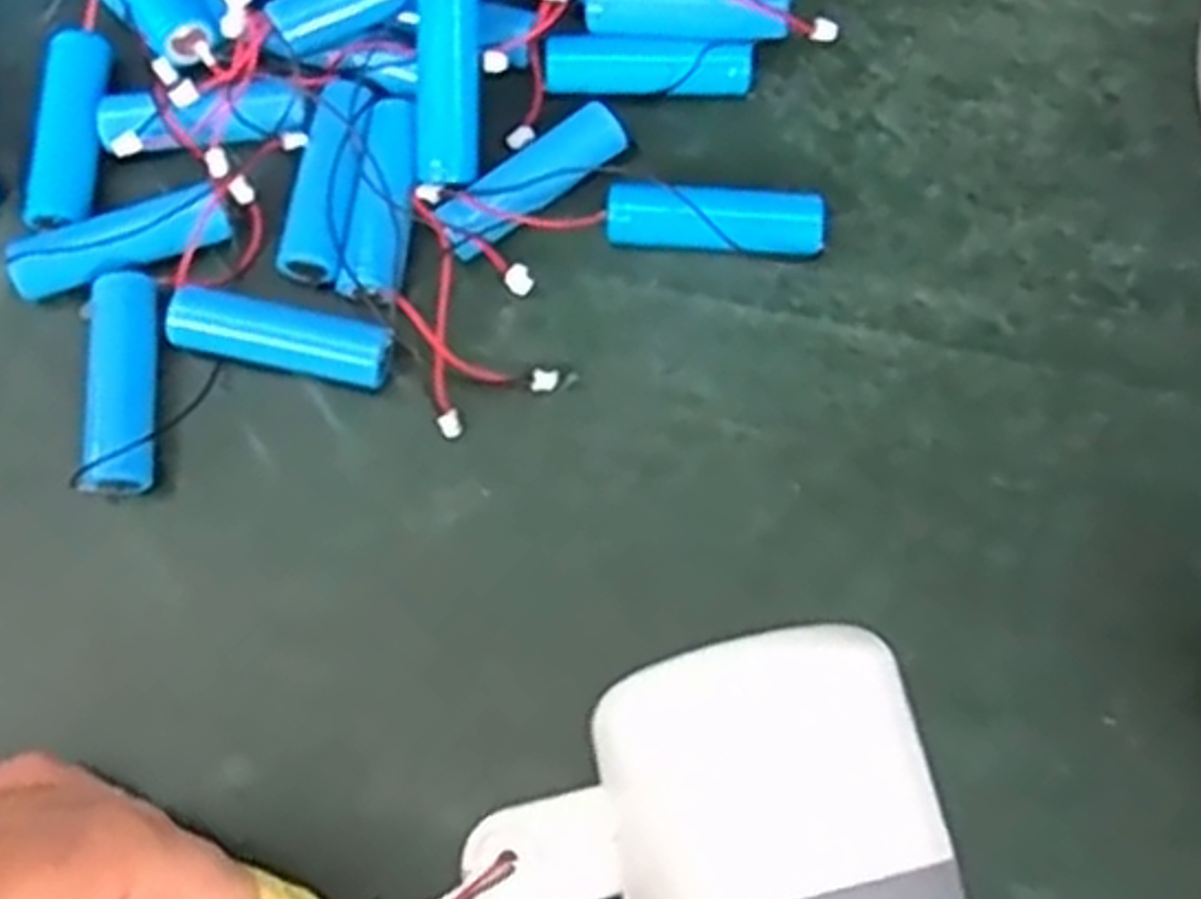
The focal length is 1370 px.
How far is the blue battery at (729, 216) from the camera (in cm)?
32.6
